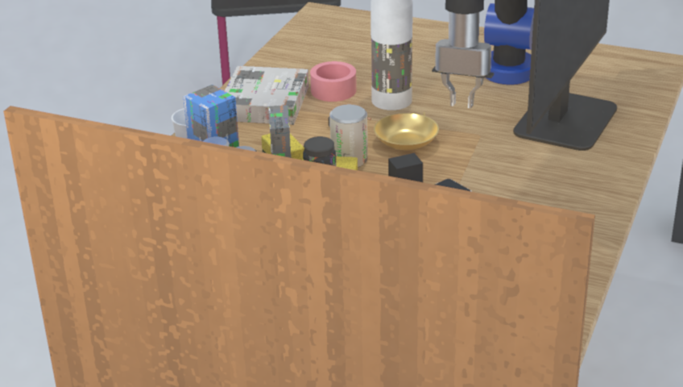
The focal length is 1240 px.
Operator: Depth reading at the can at (x=349, y=132)?
Robot: Somewhere near 2.43 m.
Operator: Tell me: the block at (x=406, y=168) or the spot at (x=347, y=98), which is nearer the camera?
Robot: The block at (x=406, y=168), by the look of it.
Operator: Depth reading at the bowl at (x=406, y=131)?
Robot: The depth is 2.59 m.
Operator: Of the spot at (x=665, y=113) and the spot at (x=565, y=319), which lies nearer to the camera?
Robot: The spot at (x=565, y=319) is in front.
Operator: Give the depth of the spot at (x=638, y=334) relative to the camera.
Robot: It's roughly 3.37 m from the lens.
Operator: Could you estimate how far the spot at (x=530, y=40) is from the camera?
Robot: The spot at (x=530, y=40) sits about 2.72 m away.
